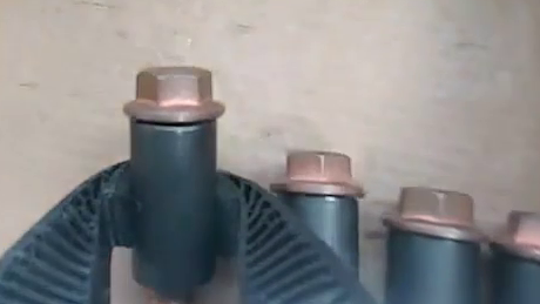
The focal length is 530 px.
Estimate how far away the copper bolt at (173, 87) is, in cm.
11.6
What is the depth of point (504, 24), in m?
0.147
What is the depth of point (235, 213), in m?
0.113
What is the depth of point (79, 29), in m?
0.170
